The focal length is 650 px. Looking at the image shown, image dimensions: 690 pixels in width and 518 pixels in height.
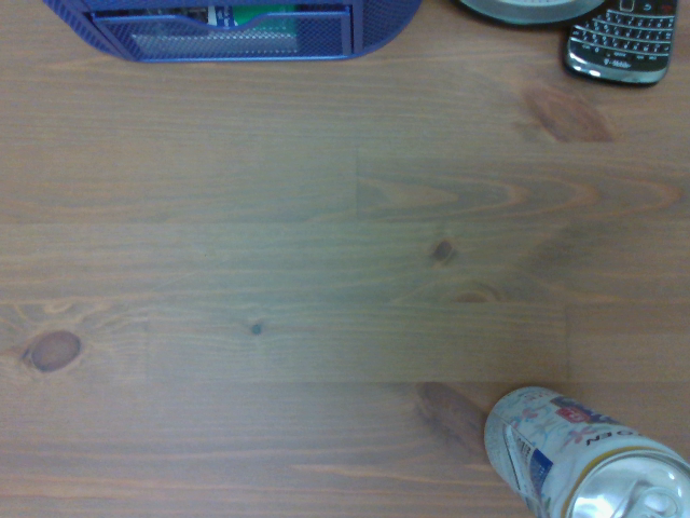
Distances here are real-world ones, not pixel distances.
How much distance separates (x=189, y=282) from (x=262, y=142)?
0.090m

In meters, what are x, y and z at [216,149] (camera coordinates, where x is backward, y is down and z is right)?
(-0.378, -0.060, -0.075)

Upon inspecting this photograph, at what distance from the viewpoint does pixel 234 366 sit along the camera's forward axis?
37.2cm

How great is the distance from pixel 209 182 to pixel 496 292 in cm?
17.6

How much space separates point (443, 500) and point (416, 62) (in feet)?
0.817

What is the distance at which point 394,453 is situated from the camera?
0.369 metres

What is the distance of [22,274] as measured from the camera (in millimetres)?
376

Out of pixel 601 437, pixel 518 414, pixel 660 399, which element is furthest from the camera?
pixel 660 399

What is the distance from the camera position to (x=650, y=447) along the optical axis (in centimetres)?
23.4

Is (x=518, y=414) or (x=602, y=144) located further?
(x=602, y=144)

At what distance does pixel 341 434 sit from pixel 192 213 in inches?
5.98

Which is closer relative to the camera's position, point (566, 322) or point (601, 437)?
point (601, 437)

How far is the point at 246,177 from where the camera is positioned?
37.7cm

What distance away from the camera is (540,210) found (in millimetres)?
375

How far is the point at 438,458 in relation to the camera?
1.210 feet

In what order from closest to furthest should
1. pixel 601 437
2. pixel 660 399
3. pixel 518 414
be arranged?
pixel 601 437 < pixel 518 414 < pixel 660 399

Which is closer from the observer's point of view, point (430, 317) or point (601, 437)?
point (601, 437)

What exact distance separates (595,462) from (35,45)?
1.187 feet

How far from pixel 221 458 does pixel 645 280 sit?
0.259 m

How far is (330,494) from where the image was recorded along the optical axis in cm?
36.9

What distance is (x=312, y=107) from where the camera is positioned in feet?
1.241

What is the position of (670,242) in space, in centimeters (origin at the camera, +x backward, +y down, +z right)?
(-37.3, -0.6, 18.3)

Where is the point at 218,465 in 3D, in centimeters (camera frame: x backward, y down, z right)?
(-37.0, 12.0, -7.2)
